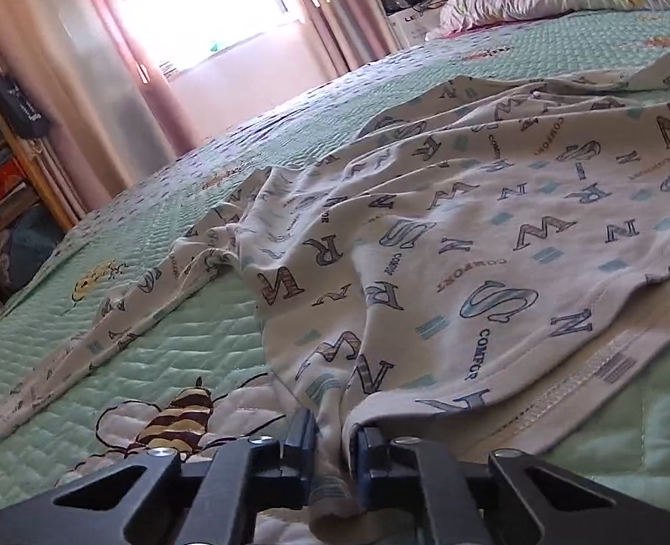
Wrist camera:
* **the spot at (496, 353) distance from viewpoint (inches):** 6.3
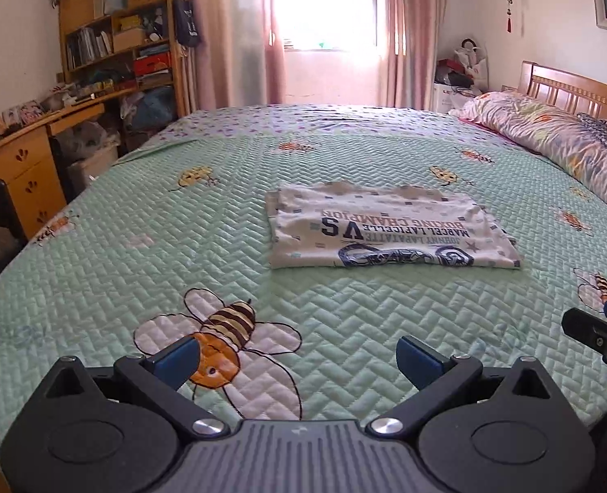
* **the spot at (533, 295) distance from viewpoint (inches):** 12.5
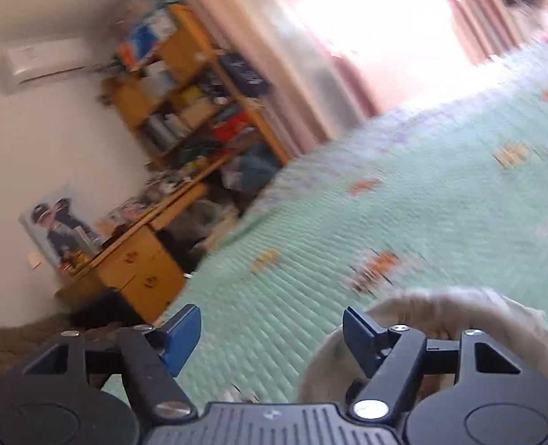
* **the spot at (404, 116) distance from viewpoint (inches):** 49.4
